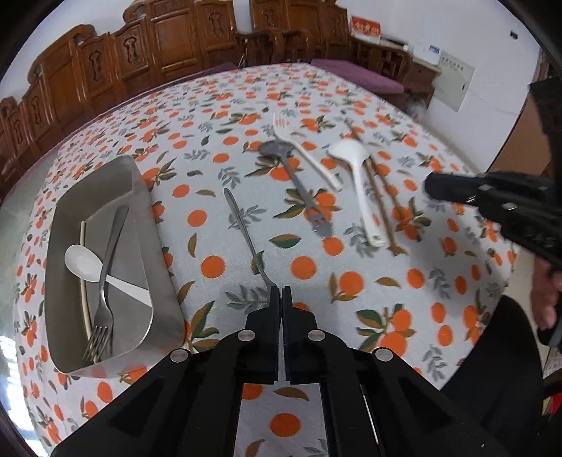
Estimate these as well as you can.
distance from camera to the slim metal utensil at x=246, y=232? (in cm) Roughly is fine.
20 cm

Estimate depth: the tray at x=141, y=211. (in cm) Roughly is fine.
16 cm

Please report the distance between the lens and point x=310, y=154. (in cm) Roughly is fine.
26 cm

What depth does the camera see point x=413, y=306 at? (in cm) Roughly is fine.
16 cm

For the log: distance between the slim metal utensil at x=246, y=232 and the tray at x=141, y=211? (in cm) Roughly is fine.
10 cm

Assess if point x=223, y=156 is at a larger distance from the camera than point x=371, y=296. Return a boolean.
true

